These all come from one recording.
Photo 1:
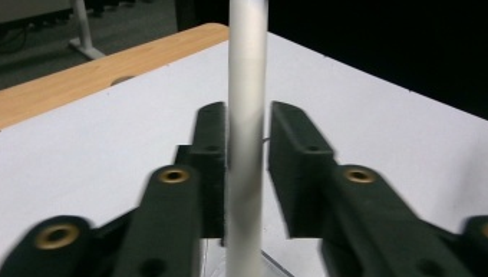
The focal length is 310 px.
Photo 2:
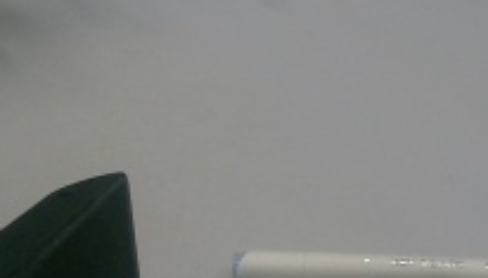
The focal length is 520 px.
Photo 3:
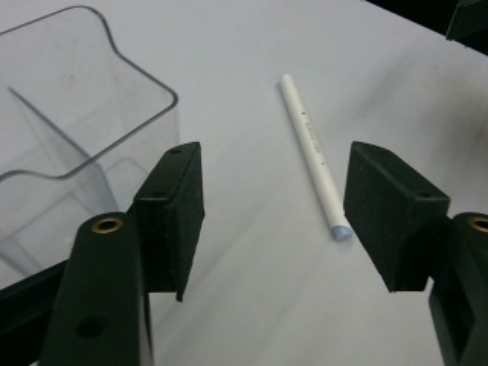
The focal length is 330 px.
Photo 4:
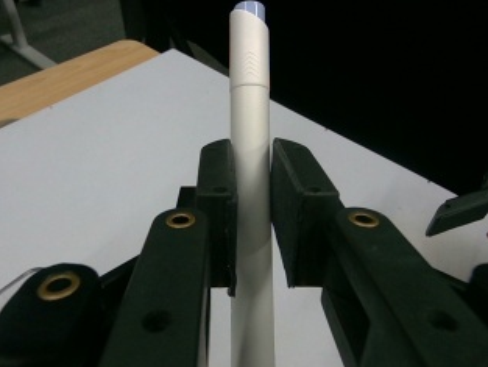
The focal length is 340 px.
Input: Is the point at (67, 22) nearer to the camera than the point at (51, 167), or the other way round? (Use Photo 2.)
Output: Of the point at (51, 167) and the point at (67, 22), the camera is closer to the point at (51, 167).
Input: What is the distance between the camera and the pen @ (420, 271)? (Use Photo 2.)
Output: From where the picture was taken, the pen @ (420, 271) is about 19.2cm away.
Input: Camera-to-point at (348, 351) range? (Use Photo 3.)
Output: The camera is separated from the point at (348, 351) by 17.5cm.
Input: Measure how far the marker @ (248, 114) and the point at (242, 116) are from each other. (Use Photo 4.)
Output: Going straight from the marker @ (248, 114) to the point at (242, 116) covers 0.2cm.
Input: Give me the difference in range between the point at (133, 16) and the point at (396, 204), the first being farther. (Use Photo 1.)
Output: Along the optical axis, the point at (133, 16) is offset behind the point at (396, 204) by 210.8cm.
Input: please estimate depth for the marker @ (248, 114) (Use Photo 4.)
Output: Relative to the camera, the marker @ (248, 114) sits at a depth of 10.3cm.
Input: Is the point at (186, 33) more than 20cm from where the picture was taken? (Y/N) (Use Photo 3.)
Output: Y.
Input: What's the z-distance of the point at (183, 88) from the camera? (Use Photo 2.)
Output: Relative to the camera, the point at (183, 88) sits at a depth of 33.5cm.
